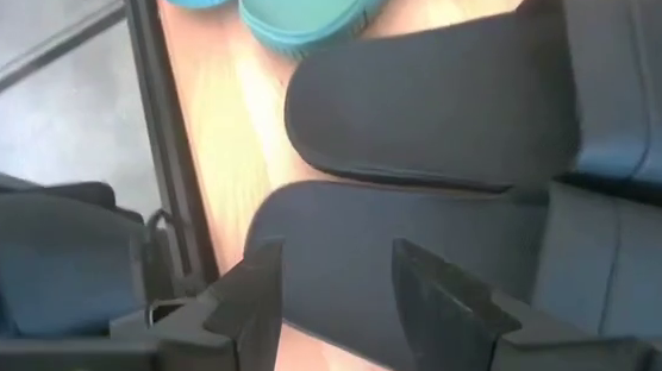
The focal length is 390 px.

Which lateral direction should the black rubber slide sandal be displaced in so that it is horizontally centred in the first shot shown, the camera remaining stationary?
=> Left.
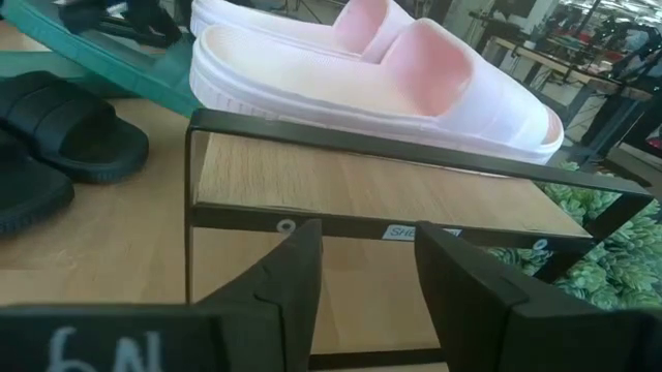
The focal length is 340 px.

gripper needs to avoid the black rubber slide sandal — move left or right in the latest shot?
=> Right.
